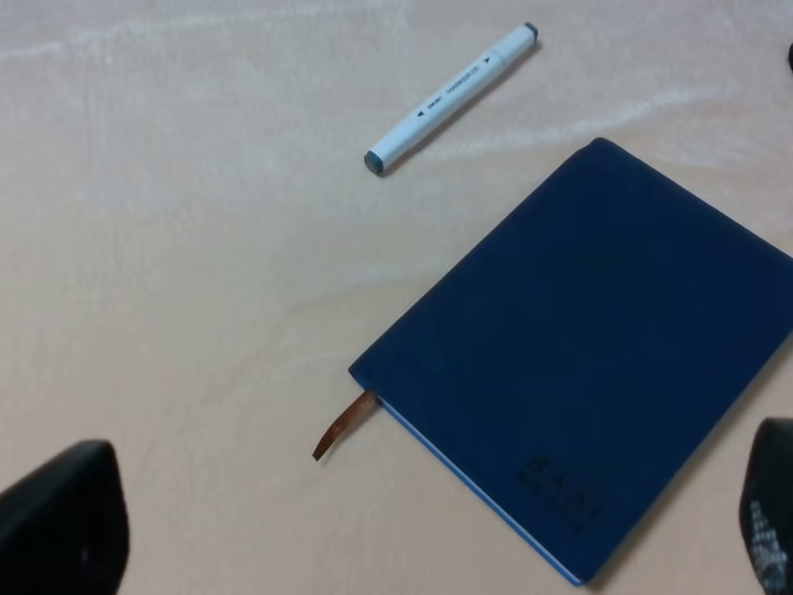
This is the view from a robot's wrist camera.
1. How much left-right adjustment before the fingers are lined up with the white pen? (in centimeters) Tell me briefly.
Roughly 4.9 cm right for the white pen.
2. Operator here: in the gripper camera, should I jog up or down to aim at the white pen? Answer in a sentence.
Go up.
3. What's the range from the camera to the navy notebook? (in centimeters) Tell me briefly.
38.5 cm from the camera.
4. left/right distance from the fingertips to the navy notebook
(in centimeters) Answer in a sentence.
It comes to 8.6 cm right.
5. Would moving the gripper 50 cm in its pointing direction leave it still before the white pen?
no
